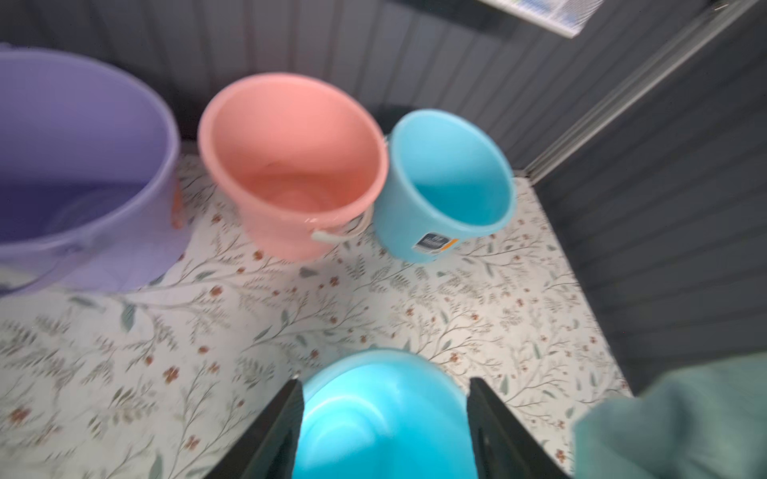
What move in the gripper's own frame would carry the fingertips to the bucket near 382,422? 0.001 m left, 0.284 m down and 0.158 m forward.
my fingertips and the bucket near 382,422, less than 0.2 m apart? No.
